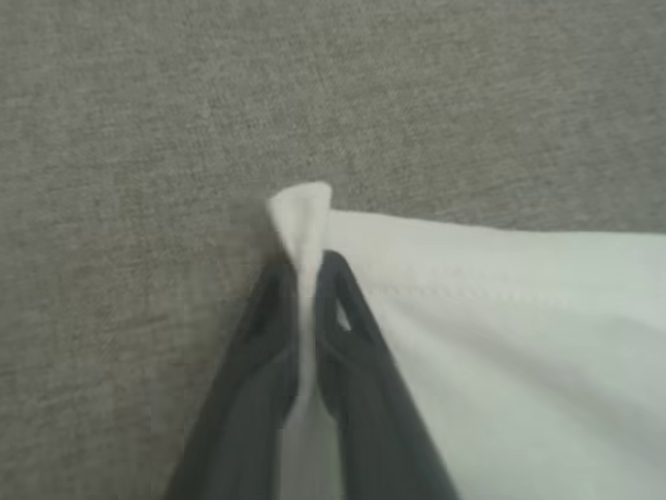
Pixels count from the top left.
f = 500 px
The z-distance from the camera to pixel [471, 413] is 0.095 m.
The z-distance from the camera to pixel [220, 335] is 0.090 m.
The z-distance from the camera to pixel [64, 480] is 0.078 m.
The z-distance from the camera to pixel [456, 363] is 0.098 m.
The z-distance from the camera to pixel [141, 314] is 0.088 m.
